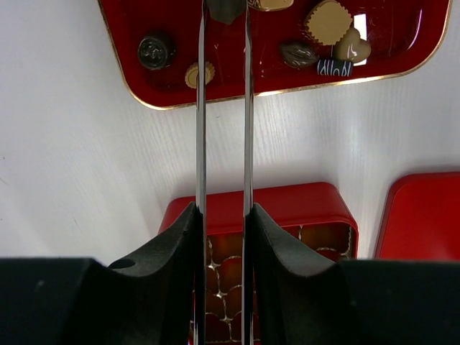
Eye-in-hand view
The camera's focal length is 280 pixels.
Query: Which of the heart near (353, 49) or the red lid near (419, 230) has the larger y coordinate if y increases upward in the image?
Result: the heart
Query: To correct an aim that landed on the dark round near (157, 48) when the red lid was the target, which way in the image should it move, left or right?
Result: right
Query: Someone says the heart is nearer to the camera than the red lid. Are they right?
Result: yes
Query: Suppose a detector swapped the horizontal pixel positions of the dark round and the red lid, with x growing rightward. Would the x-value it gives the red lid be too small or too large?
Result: too small
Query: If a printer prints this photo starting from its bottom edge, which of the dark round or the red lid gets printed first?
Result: the red lid
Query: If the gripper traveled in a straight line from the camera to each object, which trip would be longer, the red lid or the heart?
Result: the red lid
